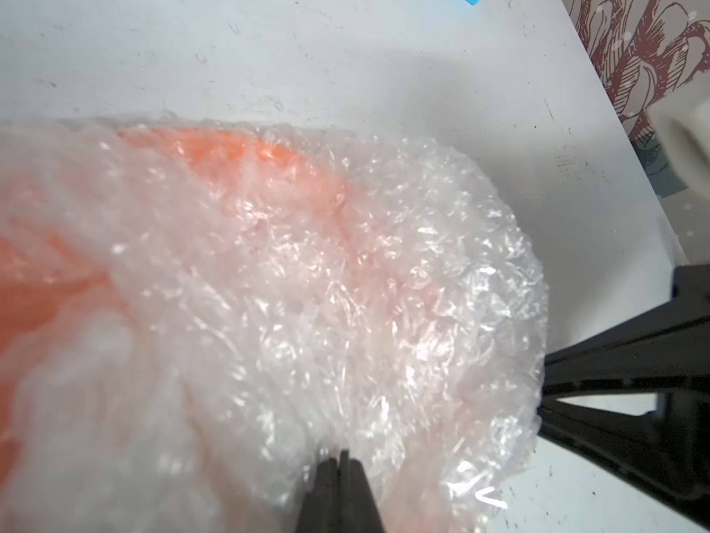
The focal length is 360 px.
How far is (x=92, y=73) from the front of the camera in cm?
10.1

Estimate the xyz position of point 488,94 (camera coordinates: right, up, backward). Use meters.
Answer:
(0.094, 0.115, -0.262)

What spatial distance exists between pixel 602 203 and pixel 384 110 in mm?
266

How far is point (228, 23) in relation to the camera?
0.138m

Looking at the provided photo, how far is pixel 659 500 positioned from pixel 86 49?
8.58 inches

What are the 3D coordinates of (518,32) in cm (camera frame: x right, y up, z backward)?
(15.0, 20.3, -34.3)

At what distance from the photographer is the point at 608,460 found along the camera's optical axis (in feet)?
0.407

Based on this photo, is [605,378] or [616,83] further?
[616,83]

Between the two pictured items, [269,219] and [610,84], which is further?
[610,84]

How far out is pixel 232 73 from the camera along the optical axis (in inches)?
5.16

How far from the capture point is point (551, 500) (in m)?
0.171

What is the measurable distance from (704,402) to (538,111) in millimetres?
256

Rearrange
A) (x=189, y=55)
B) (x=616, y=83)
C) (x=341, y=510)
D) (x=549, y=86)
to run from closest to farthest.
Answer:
(x=341, y=510) → (x=189, y=55) → (x=549, y=86) → (x=616, y=83)

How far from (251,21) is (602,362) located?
0.183 m

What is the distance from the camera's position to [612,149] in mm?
422

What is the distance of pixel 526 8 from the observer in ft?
1.253

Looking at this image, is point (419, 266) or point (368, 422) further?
point (419, 266)

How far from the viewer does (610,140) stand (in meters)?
0.427

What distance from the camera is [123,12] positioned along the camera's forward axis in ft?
0.372

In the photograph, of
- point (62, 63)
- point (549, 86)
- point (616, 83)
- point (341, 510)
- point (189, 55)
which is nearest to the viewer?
point (341, 510)

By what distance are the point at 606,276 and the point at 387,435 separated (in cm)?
26.3

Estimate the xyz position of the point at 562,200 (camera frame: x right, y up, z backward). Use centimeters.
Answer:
(15.9, 4.8, -28.5)

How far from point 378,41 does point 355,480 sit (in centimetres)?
19.9
